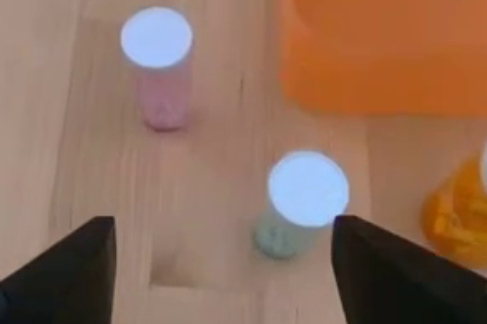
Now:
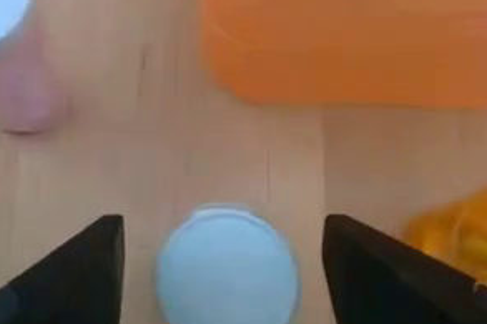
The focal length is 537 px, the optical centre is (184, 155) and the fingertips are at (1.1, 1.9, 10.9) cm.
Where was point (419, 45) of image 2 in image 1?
[429, 69]
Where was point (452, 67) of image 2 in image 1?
[454, 84]
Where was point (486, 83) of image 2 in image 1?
[480, 96]
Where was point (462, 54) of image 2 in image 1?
[459, 74]
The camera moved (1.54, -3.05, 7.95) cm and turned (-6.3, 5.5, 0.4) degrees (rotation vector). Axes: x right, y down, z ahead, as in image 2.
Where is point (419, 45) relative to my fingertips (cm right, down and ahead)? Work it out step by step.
In image 1: (429, 69)
Lens distortion: small
Without the rotation = (429, 69) rotated by (6.3, -5.5, -0.4) degrees = (373, 10)
Disparity in x = 373 − 419 = -46 px
Pixels from centre = 373 − 184 = 189 px
Depth = (focal length × move right − pixels from centre × move ahead) / disparity = (537 × 1.54 − 189 × 7.95) / (-46) = (826.98 − 1502.55) / (-46) = -675.57 / (-46) = 14.7 cm
Right of the camera = (x − centre x) × depth / focal length = (419 − 184) × 14.7 / 537 = 6.4 cm
Down from the camera = (y − centre y) × depth / focal length = (45 − 155) × 14.7 / 537 = -3.0 cm
Offset = (right, down, depth) − fingertips = (6.4, -3.0, 14.7) − (1.1, 1.9, 10.9) = (5.3, -4.9, 3.8) cm
Would the fingertips close on that exact spot? no
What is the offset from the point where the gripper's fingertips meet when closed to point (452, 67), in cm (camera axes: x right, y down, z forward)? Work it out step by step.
In image 1: (454, 84)
Lens distortion: small
Without the rotation = (454, 84) rotated by (6.3, -5.5, -0.4) degrees = (396, 25)
Disparity in x = 396 − 452 = -56 px
Pixels from centre = 396 − 184 = 212 px
Depth = (focal length × move right − pixels from centre × move ahead) / disparity = (537 × 1.54 − 212 × 7.95) / (-56) = (826.98 − 1685.4) / (-56) = -858.42 / (-56) = 15.3 cm
Right of the camera = (x − centre x) × depth / focal length = (452 − 184) × 15.3 / 537 = 7.6 cm
Down from the camera = (y − centre y) × depth / focal length = (67 − 155) × 15.3 / 537 = -2.5 cm
Offset = (right, down, depth) − fingertips = (7.6, -2.5, 15.3) − (1.1, 1.9, 10.9) = (6.5, -4.4, 4.4) cm
Would the fingertips close on that exact spot? no
